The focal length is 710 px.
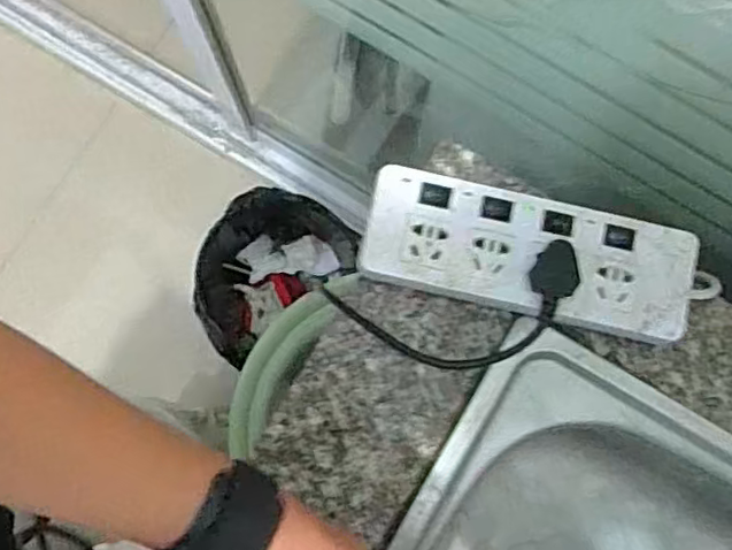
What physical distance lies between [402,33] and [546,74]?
0.14m

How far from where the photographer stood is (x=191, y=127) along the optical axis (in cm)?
127.6

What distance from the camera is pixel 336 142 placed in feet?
4.07

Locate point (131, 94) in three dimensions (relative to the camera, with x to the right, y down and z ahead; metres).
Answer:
(-0.419, -0.321, 1.267)

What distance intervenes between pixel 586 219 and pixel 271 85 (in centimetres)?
92.4

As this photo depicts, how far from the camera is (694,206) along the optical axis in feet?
1.98

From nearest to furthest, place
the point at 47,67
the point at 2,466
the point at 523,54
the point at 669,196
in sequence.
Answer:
the point at 2,466, the point at 523,54, the point at 669,196, the point at 47,67

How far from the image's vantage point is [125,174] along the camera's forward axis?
1.34 meters

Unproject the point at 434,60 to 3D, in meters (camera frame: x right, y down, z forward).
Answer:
(0.062, -0.194, 0.640)

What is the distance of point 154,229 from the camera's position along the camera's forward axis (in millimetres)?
1352

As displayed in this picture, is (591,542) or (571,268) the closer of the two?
(571,268)

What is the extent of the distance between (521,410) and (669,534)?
0.749 ft

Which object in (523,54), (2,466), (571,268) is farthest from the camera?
(523,54)

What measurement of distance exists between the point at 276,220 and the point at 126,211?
1.360ft

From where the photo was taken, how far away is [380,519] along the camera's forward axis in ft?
1.57

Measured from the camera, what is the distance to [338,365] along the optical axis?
0.49 meters

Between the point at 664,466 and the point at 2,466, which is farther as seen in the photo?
the point at 664,466

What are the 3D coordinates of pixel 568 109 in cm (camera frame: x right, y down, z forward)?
(16.7, -13.6, 58.5)

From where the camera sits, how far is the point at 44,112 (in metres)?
1.33

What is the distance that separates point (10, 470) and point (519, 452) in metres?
0.43

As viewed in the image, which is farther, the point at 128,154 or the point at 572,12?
the point at 128,154

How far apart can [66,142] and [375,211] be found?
3.478 feet

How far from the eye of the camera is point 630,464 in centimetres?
59.5
